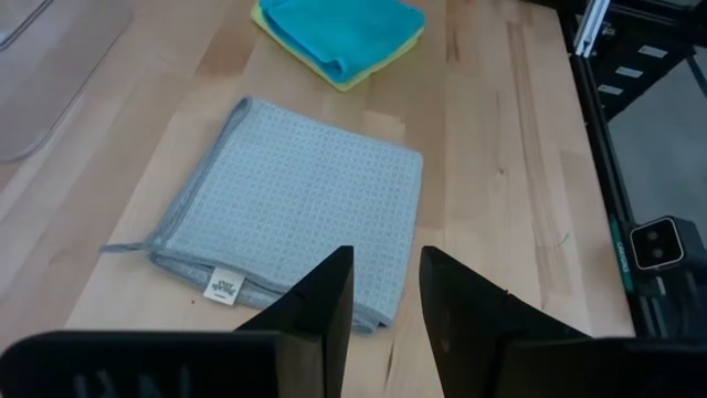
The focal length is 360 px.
How far should the hand move laterally to line up with the grey towel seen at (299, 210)?
=> Left: 63 millimeters.
How far ahead of your fingertips is the grey towel, counting only the way the gripper faces?
=> 207 millimeters.
